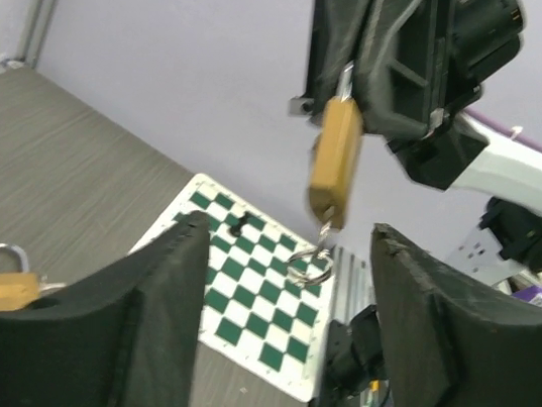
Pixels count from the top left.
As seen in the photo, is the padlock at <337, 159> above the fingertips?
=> yes
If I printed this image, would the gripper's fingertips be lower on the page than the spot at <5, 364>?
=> no
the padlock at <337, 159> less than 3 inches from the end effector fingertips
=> yes
